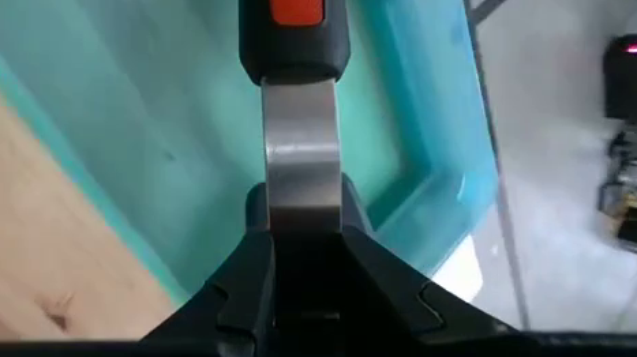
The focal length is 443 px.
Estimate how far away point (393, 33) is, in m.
0.247
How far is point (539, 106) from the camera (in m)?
2.337
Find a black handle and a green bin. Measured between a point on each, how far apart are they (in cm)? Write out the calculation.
Black handle: at (295, 3), depth ≈ 10.0 cm
Green bin: at (163, 84), depth ≈ 20.4 cm
Difference across the image ≈ 5.4 cm
Depth difference = 20.4 − 10.0 = 10.4 cm
Total distance = √(difference across the image² + depth difference²) = √(5.4² + 10.4²) = 11.7 cm
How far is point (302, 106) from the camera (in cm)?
10.0
